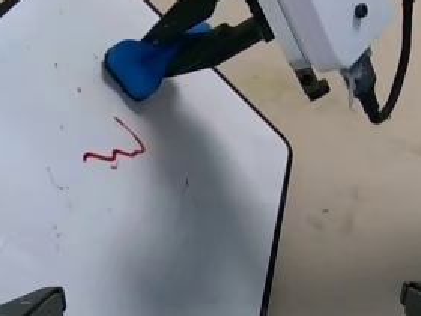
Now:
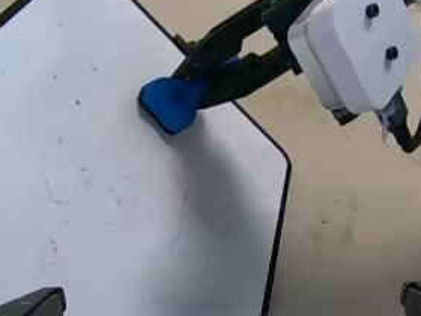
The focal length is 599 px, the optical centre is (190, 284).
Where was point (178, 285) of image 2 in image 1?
[179, 271]
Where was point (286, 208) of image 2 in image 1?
[286, 197]
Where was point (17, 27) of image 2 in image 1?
[19, 15]
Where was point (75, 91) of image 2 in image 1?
[77, 79]
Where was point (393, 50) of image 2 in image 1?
moved
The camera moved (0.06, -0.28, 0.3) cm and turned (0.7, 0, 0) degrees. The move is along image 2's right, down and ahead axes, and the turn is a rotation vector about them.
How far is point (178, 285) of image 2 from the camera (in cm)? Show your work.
In image 1: (179, 271)
Lens distortion: small
With the camera's turn undone = (179, 271) rotated by (-0.7, 0, 0) degrees = (179, 278)
Parallax in y = 278 - 285 = -7 px, too small to triangulate
Estimated depth ≈ 28.9 cm
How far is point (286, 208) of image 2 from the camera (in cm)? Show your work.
In image 1: (286, 197)
Lens distortion: small
With the camera's turn undone = (286, 197) rotated by (-0.7, 0, 0) degrees = (286, 204)
Parallax in y = 204 - 208 = -4 px, too small to triangulate
Estimated depth ≈ 40.4 cm
